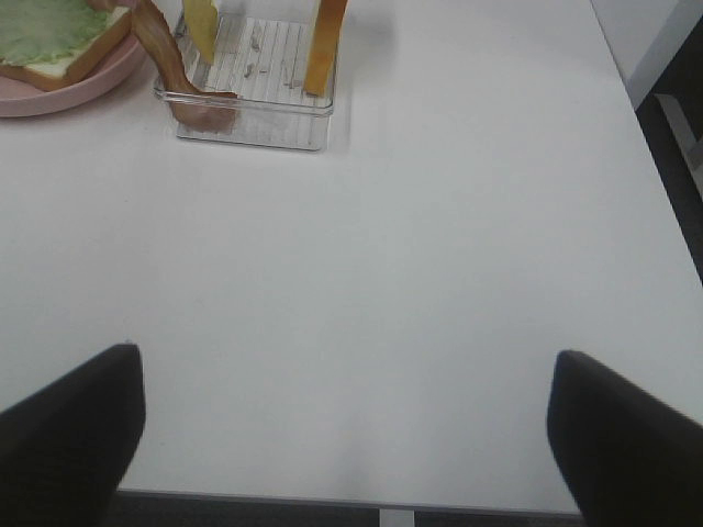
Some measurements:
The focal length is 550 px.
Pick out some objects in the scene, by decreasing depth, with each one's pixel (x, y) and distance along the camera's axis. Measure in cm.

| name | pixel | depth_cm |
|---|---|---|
| green lettuce leaf | [31, 31] | 45.3 |
| bread slice | [66, 71] | 43.8 |
| yellow food piece | [328, 21] | 42.3 |
| pink plate | [17, 98] | 40.9 |
| brown bacon strip | [149, 25] | 39.2 |

